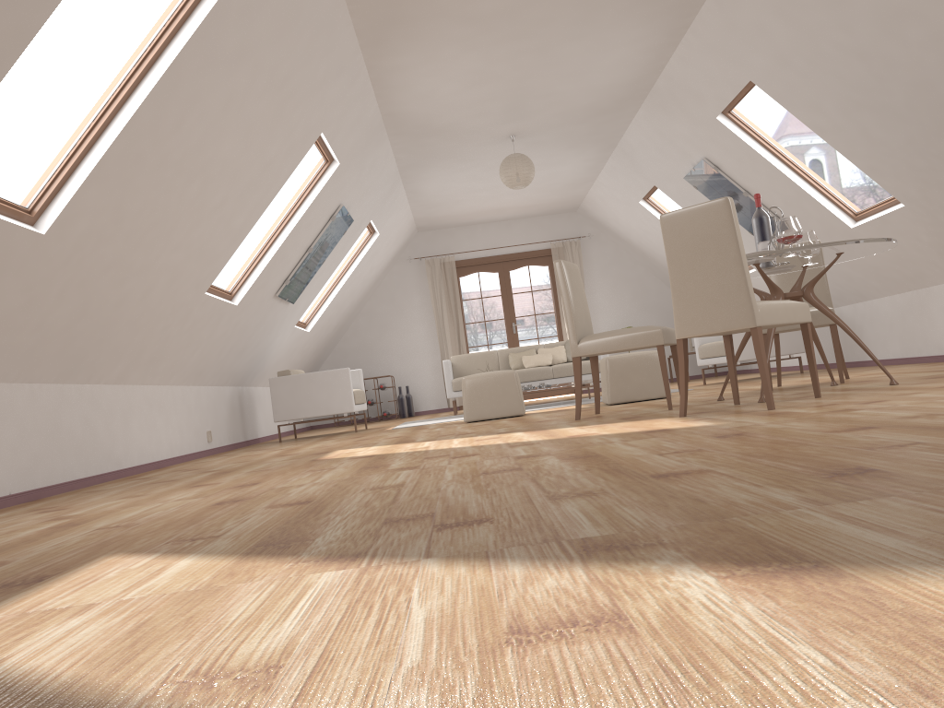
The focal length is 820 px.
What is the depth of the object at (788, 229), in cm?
433.9
